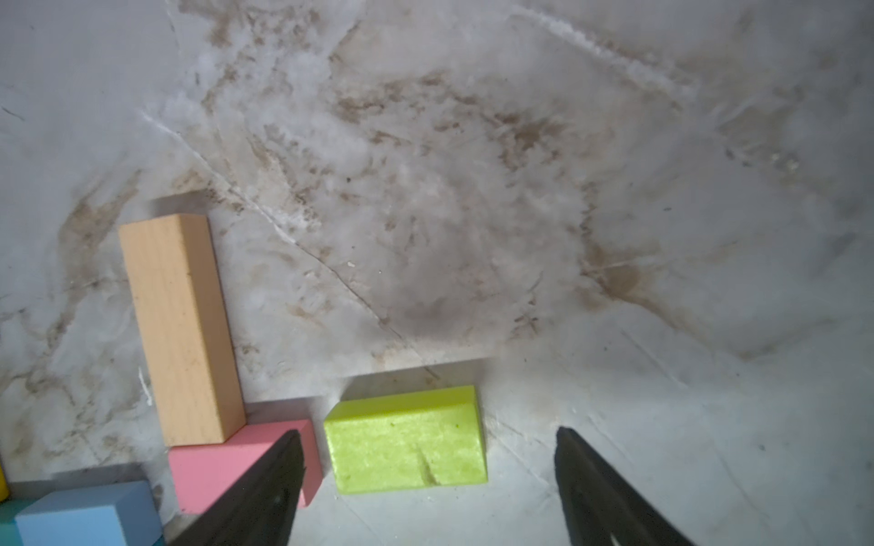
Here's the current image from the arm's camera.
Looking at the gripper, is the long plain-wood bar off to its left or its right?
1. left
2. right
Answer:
1
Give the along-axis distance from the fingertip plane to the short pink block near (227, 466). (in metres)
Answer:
0.017 metres.
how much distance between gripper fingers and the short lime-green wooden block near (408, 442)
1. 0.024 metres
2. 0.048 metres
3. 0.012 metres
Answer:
1
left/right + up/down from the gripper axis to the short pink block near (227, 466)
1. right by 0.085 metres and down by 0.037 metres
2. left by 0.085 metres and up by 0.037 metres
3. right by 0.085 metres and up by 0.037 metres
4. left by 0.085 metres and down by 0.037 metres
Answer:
4
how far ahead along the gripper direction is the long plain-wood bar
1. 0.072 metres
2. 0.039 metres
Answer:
2
